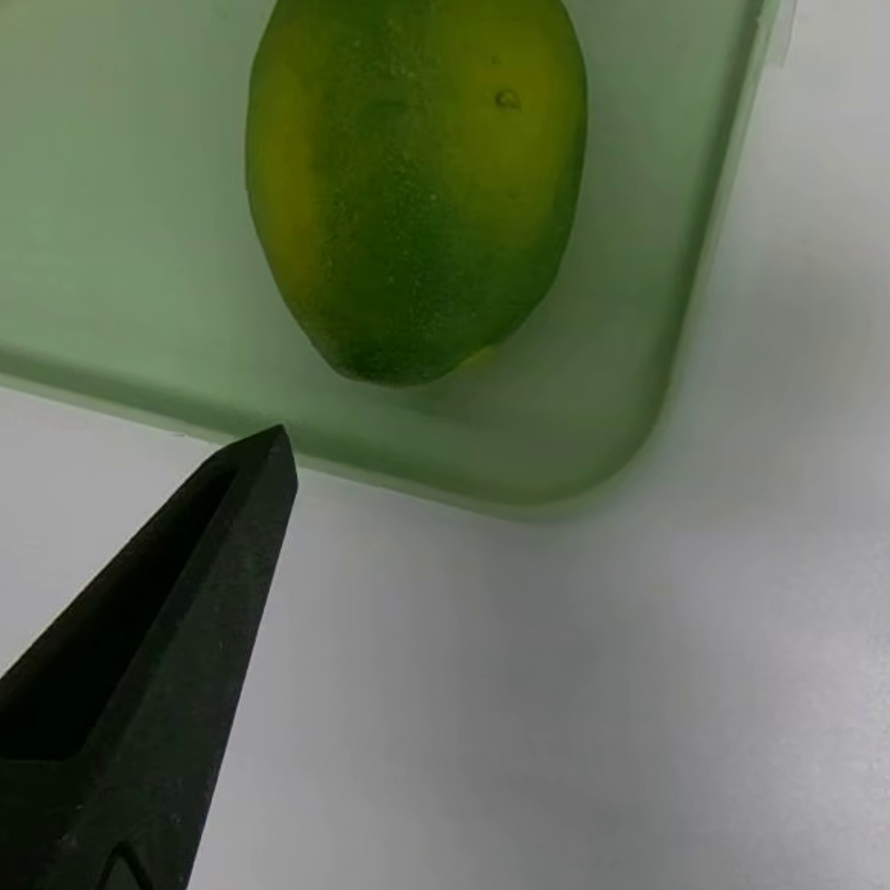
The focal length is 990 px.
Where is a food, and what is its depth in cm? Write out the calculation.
Location: (422, 73)
Edge pixels: (247, 166), (581, 166)
Span in pixels = 581 - 247 = 334 px
Real span: about 5.8 cm
Distance from the camera = focal length * real span / span in pixels = 990 * 5.8 / 334 = 17.2 cm
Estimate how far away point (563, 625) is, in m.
0.232
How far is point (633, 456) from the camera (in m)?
0.225
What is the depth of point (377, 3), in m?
0.159
